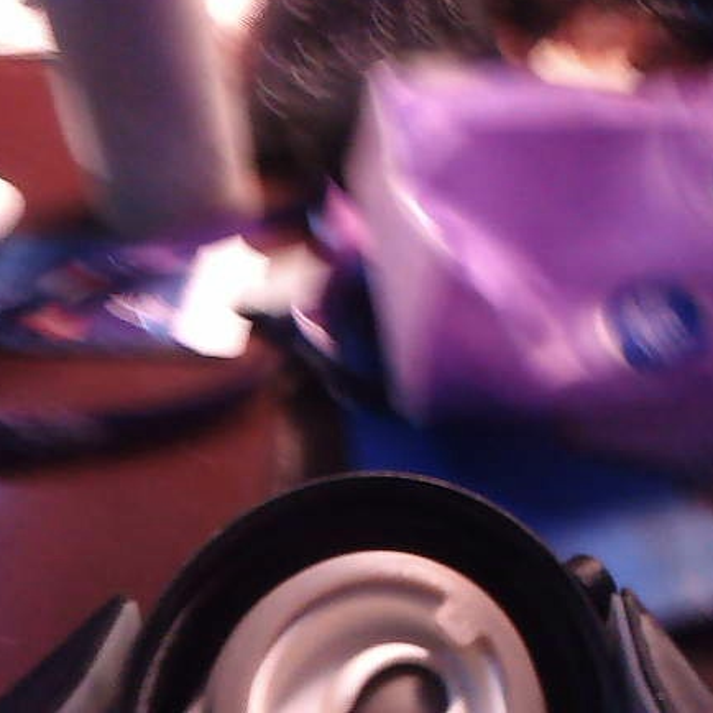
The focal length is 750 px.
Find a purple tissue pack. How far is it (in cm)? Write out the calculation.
Location: (600, 270)
Edges: (604, 448), (614, 94)
Span in pixels = √((614 − 604)² + (448 − 94)²) = 354 px
Actual span ≈ 10.5 cm
Distance = focal length × actual span ÷ span in pixels = 750 × 10.5 ÷ 354 = 22.2 cm
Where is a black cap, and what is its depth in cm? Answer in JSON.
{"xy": [378, 513], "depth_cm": 10.9}
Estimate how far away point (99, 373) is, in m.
0.266
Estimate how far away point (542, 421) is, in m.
0.233
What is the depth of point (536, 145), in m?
0.208
